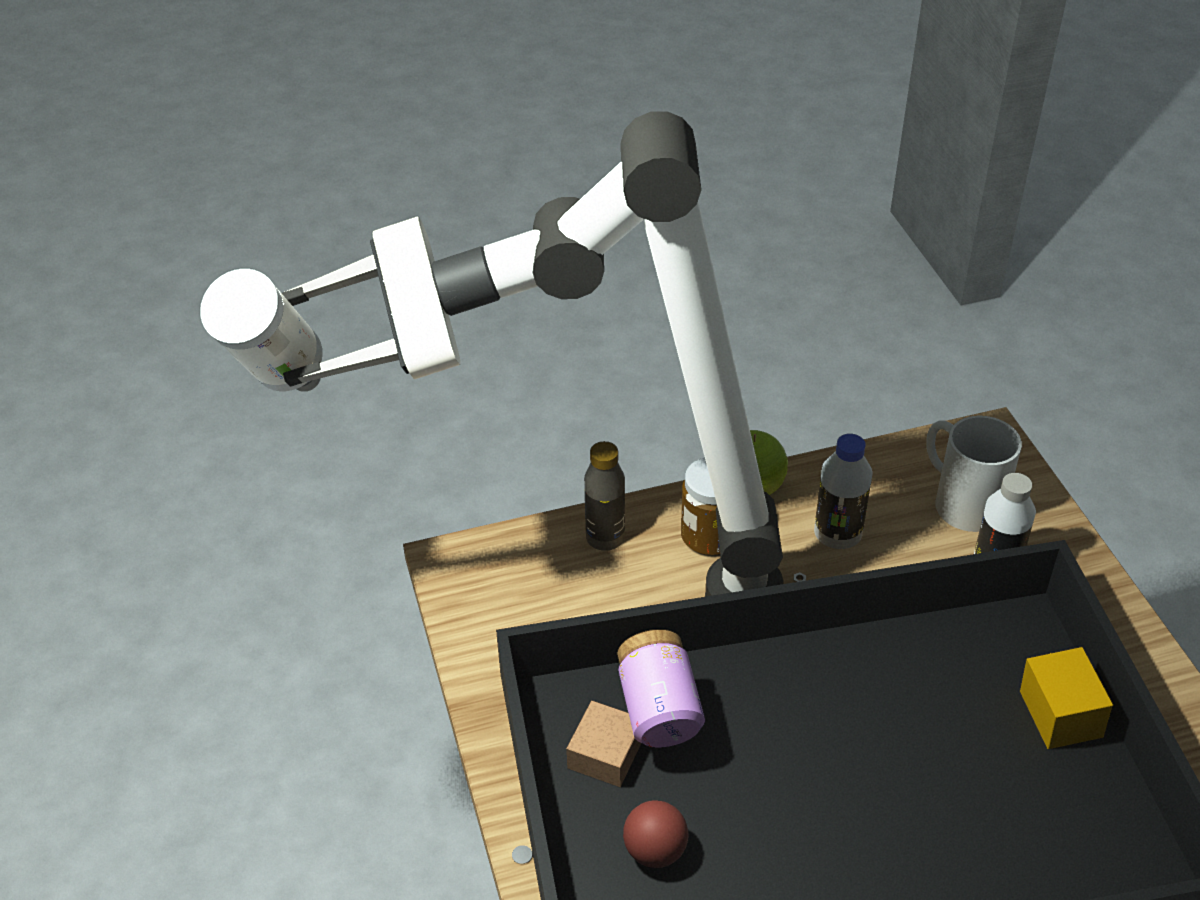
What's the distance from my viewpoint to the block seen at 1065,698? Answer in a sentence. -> It's roughly 1.4 m from the lens.
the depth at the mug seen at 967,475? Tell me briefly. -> Roughly 1.6 m.
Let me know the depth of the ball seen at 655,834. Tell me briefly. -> Looks like 1.3 m.
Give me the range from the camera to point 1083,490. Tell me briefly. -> Close to 2.7 m.
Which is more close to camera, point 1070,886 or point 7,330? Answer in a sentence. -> Point 1070,886 is the nearer one.
